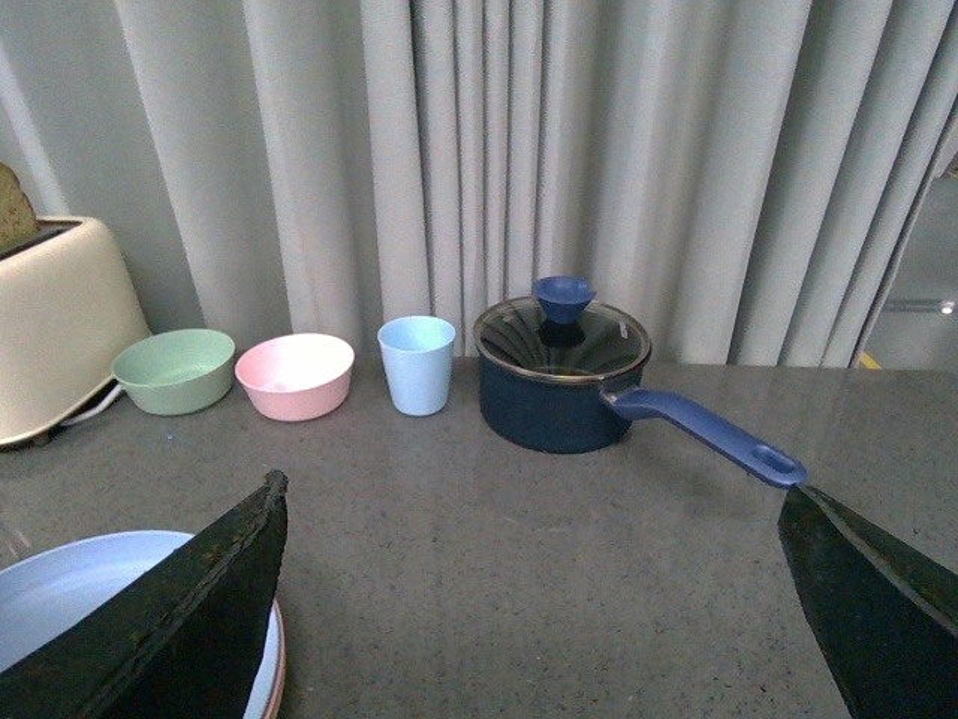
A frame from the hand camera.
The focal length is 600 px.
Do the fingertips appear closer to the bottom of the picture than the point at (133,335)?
Yes.

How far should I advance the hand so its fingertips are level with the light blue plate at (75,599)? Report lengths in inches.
In the gripper's forward direction, the gap from the tips to the light blue plate at (75,599) measures 7.1 in.

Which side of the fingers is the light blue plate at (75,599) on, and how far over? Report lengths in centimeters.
The left/right gap between the gripper fingers and the light blue plate at (75,599) measures 27.1 cm left.

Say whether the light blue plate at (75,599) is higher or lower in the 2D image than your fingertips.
The light blue plate at (75,599) is lower in the 2D image.

